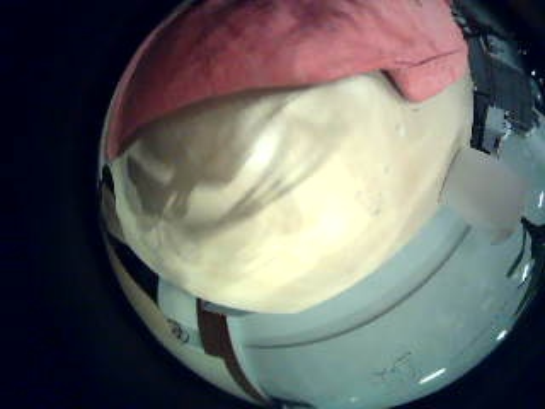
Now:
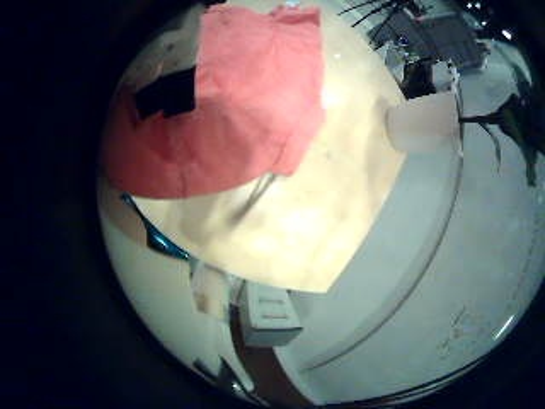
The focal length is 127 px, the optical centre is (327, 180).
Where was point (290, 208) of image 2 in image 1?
[286, 272]
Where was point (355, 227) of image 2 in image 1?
[355, 276]
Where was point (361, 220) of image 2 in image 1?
[366, 270]
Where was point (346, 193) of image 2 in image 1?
[368, 252]
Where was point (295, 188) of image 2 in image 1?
[303, 254]
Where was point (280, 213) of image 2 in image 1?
[269, 276]
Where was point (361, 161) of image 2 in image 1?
[407, 215]
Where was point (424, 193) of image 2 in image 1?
[427, 232]
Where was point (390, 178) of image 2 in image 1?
[417, 229]
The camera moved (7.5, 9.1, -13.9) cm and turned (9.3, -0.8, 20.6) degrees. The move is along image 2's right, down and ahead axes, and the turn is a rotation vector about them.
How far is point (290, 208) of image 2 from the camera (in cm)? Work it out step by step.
In image 1: (286, 272)
Lens distortion: too large to triangulate
Depth by eye ≈ 25.5 cm
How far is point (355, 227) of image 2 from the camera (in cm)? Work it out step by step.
In image 1: (355, 276)
Lens distortion: too large to triangulate
Depth by eye ≈ 35.5 cm
